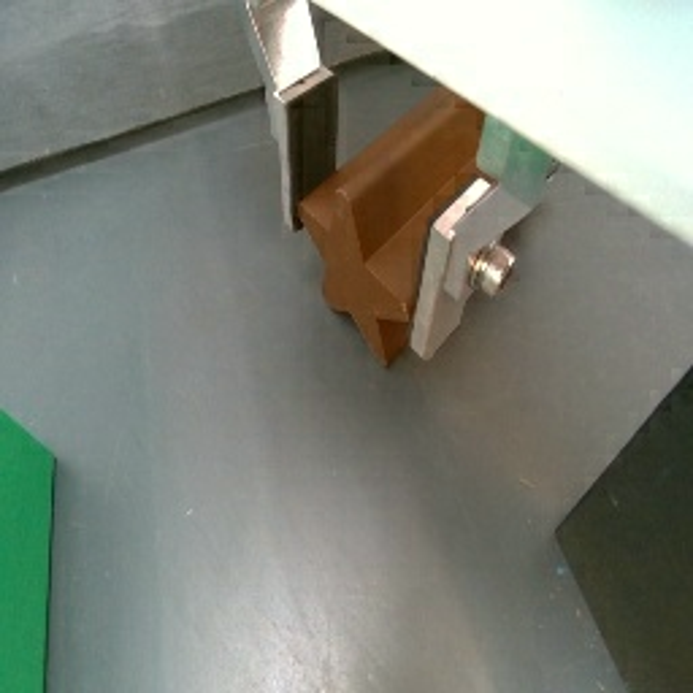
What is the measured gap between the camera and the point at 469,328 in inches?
6.41

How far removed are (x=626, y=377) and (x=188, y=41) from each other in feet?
0.780

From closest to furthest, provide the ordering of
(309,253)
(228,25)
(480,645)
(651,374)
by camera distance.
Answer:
(480,645)
(651,374)
(309,253)
(228,25)

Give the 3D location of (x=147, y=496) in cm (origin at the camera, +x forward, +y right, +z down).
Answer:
(14.4, -6.5, 3.8)

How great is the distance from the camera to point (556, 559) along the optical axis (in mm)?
125

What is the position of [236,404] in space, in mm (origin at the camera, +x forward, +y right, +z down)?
(157, -37, 15)

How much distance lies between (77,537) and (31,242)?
12.7 centimetres

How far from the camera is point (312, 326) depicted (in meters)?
0.169

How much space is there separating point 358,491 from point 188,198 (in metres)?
0.142

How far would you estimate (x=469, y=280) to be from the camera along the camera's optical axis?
11.3 cm

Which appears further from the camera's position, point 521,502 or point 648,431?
point 521,502

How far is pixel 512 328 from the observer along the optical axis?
161 millimetres

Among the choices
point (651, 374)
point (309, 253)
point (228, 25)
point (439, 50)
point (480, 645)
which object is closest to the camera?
point (439, 50)

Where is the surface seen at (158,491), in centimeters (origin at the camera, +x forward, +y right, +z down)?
(14.4, -6.2, 3.6)

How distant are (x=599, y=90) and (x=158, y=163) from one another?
0.715 feet

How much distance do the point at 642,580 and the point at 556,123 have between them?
3.17 inches

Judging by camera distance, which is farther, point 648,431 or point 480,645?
point 480,645

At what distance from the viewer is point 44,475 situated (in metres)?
0.144

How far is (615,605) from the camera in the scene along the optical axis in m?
0.106

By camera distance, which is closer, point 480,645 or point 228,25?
point 480,645

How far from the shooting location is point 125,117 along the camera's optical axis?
0.226 metres

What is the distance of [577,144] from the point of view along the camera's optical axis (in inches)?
2.54

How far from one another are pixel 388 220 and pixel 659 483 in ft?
0.300
